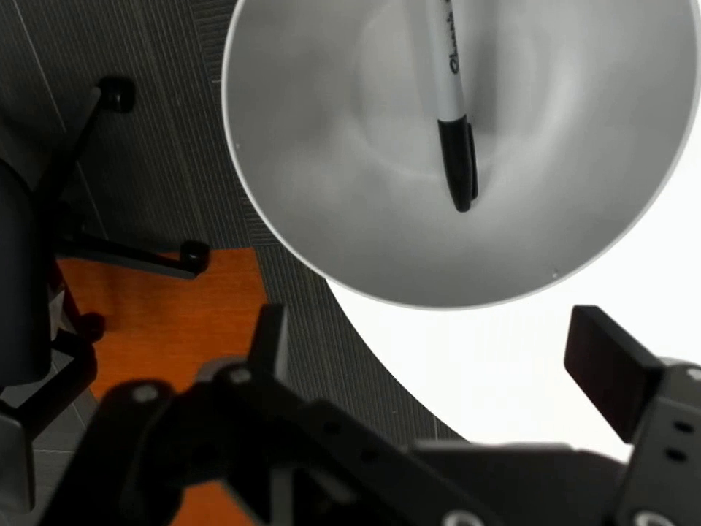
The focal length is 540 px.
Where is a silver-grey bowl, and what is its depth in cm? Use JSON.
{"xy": [306, 146], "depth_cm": 25.3}
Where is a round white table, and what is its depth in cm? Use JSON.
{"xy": [475, 373], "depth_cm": 33.9}
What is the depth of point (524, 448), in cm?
9.7
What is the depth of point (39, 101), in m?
1.10
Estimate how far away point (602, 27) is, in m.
0.21
